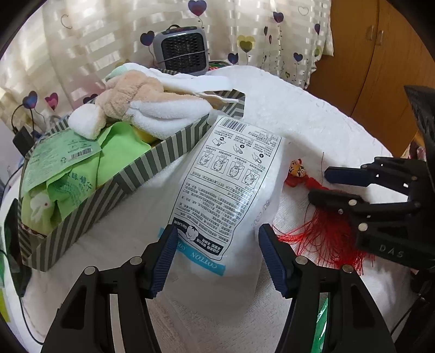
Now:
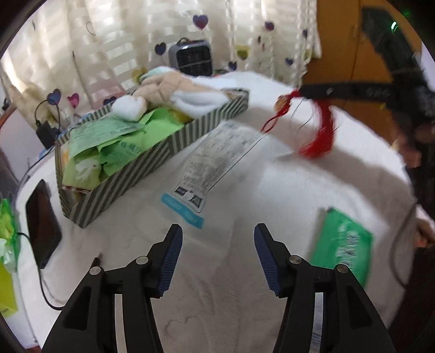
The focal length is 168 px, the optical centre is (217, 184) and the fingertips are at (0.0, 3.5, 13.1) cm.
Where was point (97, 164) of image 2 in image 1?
[48, 202]
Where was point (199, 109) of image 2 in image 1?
[167, 126]
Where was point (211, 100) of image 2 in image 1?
[184, 112]
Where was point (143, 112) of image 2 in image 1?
[101, 128]
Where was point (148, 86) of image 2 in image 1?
[106, 92]
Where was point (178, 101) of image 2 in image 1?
[137, 115]
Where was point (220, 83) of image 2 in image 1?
[204, 84]
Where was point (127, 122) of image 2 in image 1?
[84, 141]
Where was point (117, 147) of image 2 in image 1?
[68, 178]
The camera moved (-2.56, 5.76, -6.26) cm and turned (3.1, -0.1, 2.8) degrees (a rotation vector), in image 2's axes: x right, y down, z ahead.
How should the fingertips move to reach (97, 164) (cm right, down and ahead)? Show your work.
Same point in image 1: (48, 202)
Lens distortion: too large to triangulate
Depth by eye ≈ 16.8 cm
Right of the camera ≈ -14.9 cm
Down from the camera ≈ -2.5 cm
From the fingertips = (right, down, depth) - fingertips = (-14.9, -2.5, 16.8) - (0.0, 3.5, 13.1) = (-14.9, -6.0, 3.7) cm
Is that point where the fingertips would close? no
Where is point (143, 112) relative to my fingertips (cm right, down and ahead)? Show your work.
Same point in image 1: (101, 128)
Lens distortion: too large to triangulate
Depth by eye ≈ 21.8 cm
Right of the camera ≈ -11.0 cm
Down from the camera ≈ -10.8 cm
From the fingertips = (right, down, depth) - fingertips = (-11.0, -10.8, 21.8) - (0.0, 3.5, 13.1) = (-11.0, -14.3, 8.7) cm
Is that point where the fingertips would close? no
